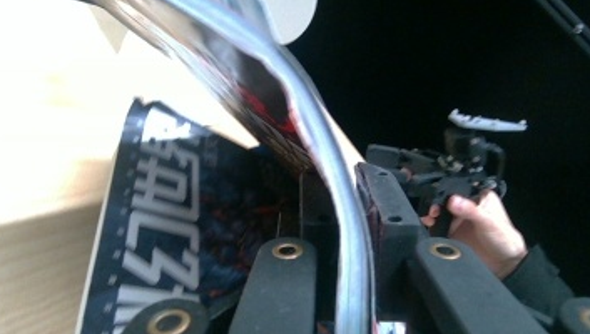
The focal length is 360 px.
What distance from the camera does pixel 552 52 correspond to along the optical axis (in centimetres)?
98.7

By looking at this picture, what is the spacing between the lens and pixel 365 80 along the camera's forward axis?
51.00 inches

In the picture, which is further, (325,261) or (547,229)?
(547,229)

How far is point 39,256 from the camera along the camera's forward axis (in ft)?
0.67

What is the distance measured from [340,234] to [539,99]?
119.8 cm

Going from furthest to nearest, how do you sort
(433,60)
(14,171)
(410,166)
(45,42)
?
(433,60) > (410,166) > (45,42) > (14,171)

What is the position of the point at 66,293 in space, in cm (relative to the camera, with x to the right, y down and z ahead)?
(-12.6, 7.0, 20.1)

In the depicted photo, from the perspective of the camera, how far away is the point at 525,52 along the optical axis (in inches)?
40.18

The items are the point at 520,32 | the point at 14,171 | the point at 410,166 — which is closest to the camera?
the point at 14,171

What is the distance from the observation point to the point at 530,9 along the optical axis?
0.99 metres

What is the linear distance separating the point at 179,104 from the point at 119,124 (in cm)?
7.9

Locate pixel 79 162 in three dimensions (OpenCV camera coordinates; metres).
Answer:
(-0.151, -0.003, 0.256)

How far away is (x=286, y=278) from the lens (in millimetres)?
63

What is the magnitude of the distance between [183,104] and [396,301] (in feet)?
1.11

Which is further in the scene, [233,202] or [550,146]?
[550,146]

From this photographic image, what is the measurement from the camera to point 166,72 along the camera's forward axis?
1.277ft

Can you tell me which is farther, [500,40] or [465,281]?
[500,40]

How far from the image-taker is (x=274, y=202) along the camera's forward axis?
0.28m

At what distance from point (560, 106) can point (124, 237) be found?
3.916 ft

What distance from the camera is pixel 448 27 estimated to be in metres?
1.12

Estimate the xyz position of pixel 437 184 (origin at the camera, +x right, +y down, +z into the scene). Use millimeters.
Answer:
(145, 18, 365)

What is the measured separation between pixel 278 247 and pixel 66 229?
0.665 feet

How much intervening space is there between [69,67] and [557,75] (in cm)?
116.5
